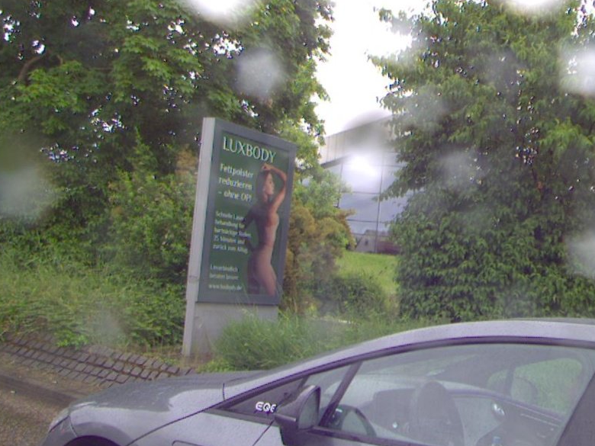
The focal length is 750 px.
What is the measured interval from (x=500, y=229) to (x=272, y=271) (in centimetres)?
305

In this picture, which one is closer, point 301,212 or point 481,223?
point 481,223

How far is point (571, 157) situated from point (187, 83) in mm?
5549

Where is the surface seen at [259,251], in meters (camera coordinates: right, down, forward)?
(-0.42, 0.33, 9.00)

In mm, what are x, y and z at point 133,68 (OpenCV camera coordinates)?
(-2170, -1995, 10740)

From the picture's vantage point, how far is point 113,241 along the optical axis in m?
11.2

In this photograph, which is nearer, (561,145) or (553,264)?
(561,145)

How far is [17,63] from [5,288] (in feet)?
17.4

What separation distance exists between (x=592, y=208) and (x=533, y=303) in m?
1.19

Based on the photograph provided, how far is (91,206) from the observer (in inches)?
457

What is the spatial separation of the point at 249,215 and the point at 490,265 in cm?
301

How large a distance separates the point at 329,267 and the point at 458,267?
3746mm

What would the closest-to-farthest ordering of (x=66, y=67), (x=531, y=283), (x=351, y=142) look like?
1. (x=531, y=283)
2. (x=66, y=67)
3. (x=351, y=142)

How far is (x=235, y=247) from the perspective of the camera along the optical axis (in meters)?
8.70

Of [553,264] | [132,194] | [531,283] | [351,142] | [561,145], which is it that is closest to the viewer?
[561,145]

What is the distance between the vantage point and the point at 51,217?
1130 centimetres

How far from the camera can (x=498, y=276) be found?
7.01 m

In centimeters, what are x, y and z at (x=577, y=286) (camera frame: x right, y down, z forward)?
(277, 59, 716)

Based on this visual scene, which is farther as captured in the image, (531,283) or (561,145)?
(531,283)

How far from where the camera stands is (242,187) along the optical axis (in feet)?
28.7

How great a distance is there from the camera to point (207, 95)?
37.2ft

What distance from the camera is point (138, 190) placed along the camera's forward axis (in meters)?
10.7

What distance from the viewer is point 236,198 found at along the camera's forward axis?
8683mm
